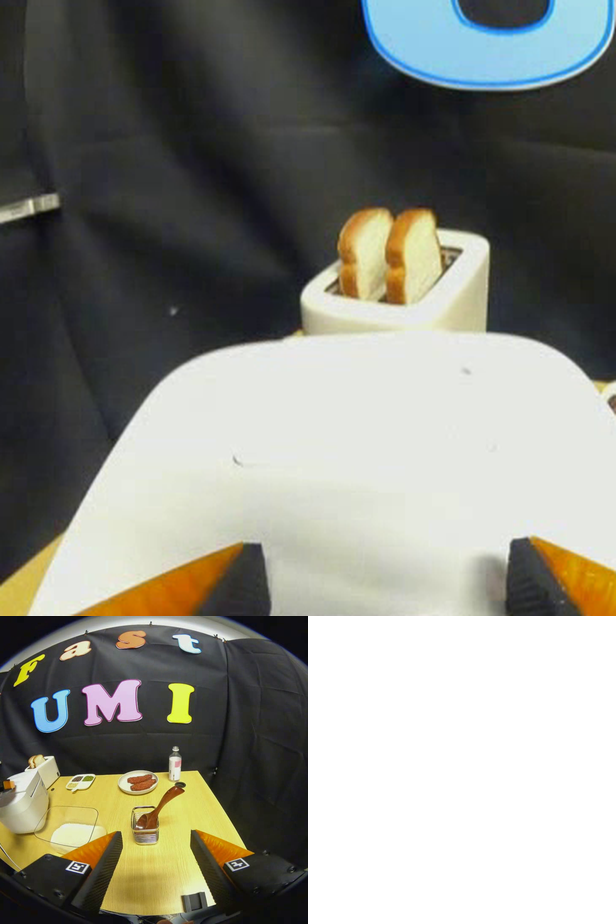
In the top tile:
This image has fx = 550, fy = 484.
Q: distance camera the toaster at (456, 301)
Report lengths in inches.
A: 16.4 in, roughly.
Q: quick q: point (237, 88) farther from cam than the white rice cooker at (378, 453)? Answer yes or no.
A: Yes.
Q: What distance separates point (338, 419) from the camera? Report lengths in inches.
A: 9.4 in, roughly.
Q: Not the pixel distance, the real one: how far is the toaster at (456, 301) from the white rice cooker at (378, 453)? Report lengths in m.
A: Around 0.234 m.
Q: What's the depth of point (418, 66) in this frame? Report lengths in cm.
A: Around 53.5 cm.
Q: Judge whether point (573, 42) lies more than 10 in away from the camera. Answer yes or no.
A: Yes.
